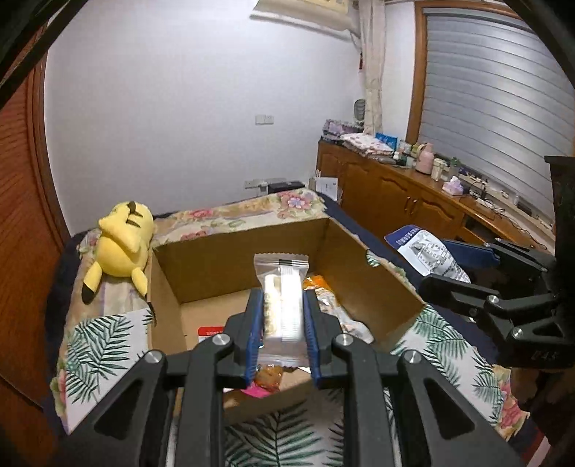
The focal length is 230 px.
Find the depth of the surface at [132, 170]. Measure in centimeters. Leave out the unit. 149.0
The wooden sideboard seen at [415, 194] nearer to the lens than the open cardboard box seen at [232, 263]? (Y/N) N
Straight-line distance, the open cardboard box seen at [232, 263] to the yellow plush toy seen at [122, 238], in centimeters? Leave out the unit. 58.7
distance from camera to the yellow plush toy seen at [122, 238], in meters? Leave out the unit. 0.655
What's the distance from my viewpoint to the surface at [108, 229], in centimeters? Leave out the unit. 62.4
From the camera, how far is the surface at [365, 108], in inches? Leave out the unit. 69.3
